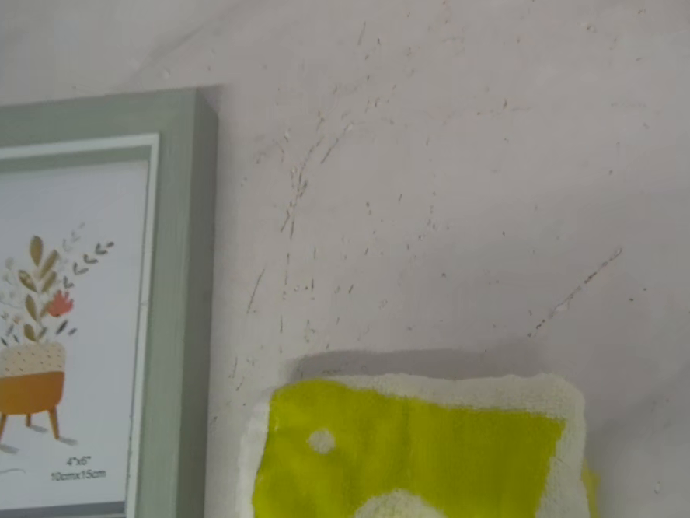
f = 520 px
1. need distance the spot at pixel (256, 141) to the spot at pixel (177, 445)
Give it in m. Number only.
0.136
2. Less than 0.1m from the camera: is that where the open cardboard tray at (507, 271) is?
Open cardboard tray not visible
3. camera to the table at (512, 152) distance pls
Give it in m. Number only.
0.240
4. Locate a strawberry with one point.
No strawberry in this image
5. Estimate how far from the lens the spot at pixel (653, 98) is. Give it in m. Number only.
0.231
